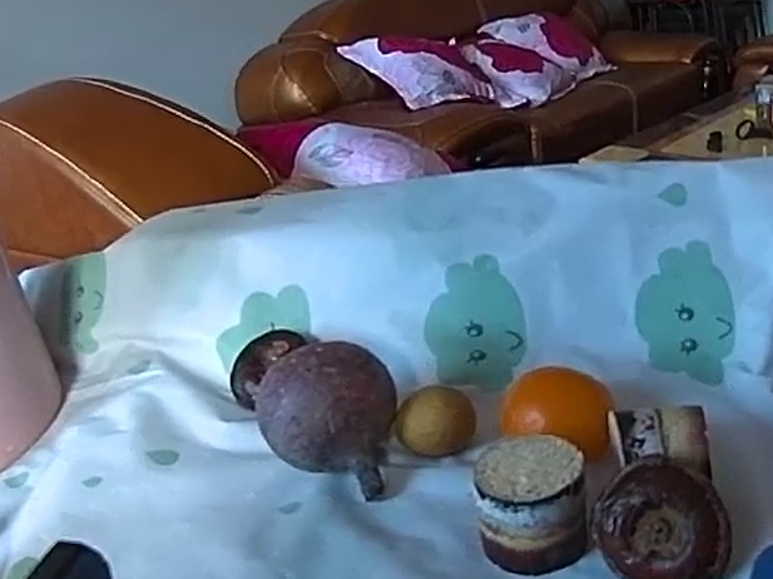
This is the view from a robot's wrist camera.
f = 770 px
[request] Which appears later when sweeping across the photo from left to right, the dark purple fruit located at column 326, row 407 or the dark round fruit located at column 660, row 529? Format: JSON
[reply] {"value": "the dark round fruit"}
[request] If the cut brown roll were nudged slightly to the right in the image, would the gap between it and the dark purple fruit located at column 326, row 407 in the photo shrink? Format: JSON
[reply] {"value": "no"}
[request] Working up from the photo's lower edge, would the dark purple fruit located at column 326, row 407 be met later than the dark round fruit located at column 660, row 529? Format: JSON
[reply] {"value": "yes"}
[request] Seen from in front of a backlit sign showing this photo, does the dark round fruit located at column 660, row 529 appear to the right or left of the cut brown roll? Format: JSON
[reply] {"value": "right"}
